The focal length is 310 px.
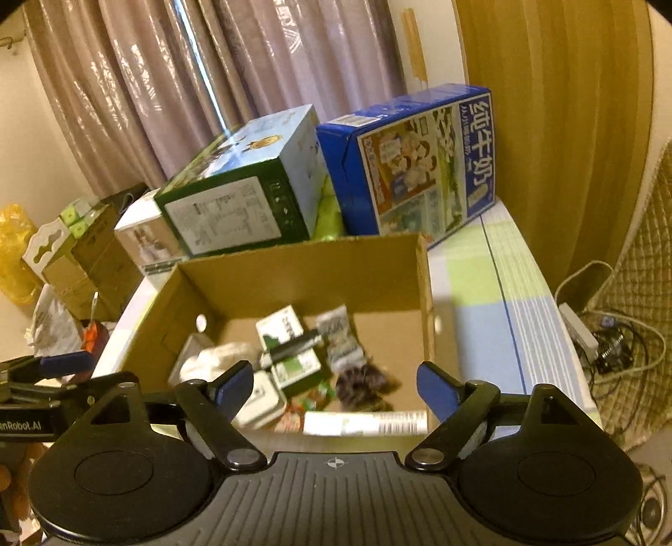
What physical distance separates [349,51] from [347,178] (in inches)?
41.61

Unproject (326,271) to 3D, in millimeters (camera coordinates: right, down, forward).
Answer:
(-11, -23, 381)

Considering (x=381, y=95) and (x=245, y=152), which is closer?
(x=245, y=152)

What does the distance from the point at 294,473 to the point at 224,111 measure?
1466 mm

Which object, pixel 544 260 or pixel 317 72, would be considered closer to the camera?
pixel 544 260

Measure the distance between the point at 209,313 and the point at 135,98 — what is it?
1377mm

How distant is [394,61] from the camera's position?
3.353 ft

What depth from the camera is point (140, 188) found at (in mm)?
1343

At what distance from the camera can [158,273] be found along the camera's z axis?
529 mm

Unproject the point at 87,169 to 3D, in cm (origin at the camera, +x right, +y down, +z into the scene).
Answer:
(-149.6, -72.8, 135.4)

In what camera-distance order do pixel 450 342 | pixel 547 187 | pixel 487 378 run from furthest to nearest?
pixel 547 187
pixel 450 342
pixel 487 378

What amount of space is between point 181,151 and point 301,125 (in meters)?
1.248

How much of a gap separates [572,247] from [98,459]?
2.949ft

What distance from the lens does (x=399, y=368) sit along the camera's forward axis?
1.202 feet

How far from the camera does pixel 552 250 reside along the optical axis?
653 millimetres

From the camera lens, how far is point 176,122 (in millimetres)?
1228

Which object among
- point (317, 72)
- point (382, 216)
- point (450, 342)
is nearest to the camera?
point (450, 342)

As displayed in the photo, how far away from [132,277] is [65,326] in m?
0.420

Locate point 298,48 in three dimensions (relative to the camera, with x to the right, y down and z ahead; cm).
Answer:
(-14.8, -96.5, 97.8)

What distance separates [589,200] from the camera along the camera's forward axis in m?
0.541

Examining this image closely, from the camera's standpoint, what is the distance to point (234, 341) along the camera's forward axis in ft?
1.501

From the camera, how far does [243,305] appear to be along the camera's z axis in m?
0.456
